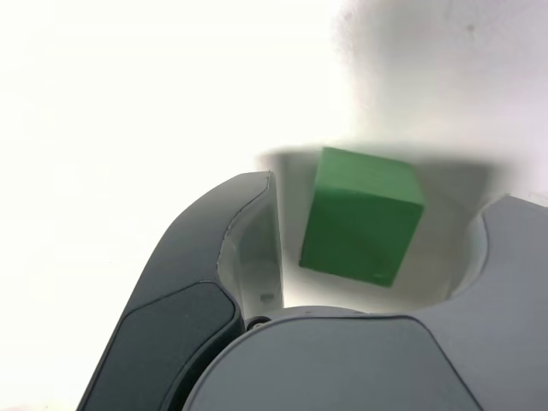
Depth reading at the surface at (524, 64) in centimetres?
~12.1 centimeters.

10 centimeters: is the surface at (114, 168) farther than that from the camera? Reply YES or NO.
YES.

Where in the image do you see the green cube, and how far from the camera (in centimetres)?
(362, 214), 12.0 centimeters

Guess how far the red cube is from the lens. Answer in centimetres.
Not found.

